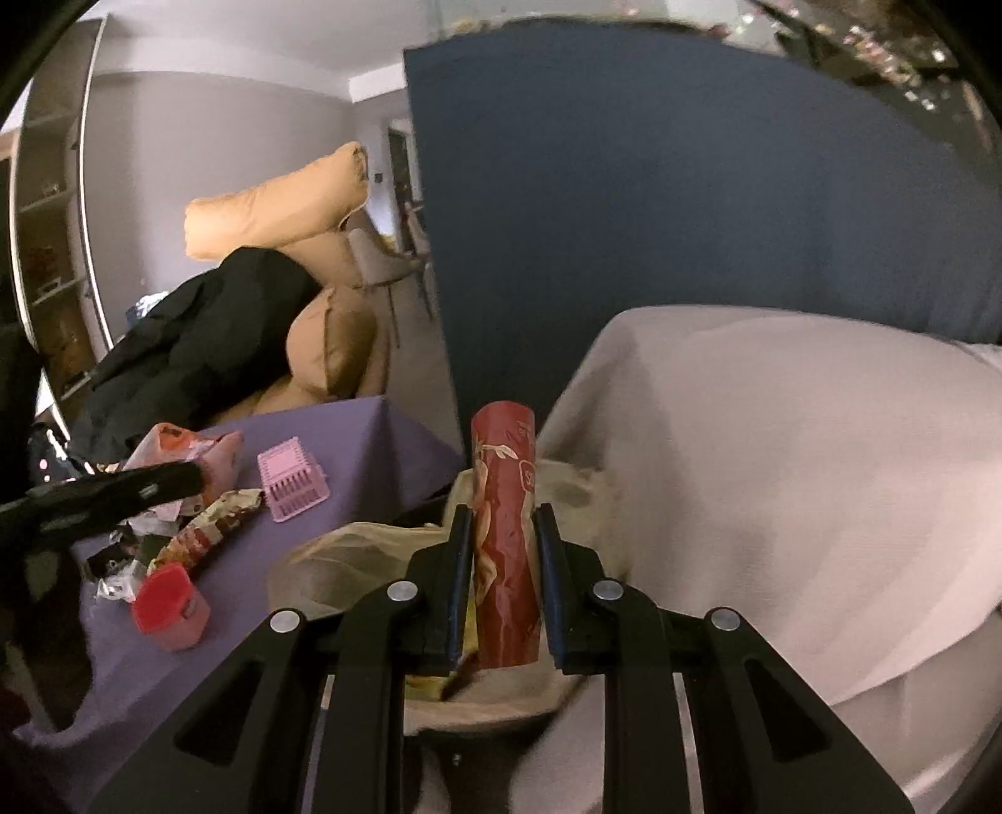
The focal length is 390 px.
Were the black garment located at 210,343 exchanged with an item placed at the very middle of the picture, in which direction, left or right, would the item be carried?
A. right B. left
B
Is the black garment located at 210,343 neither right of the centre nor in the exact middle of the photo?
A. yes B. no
A
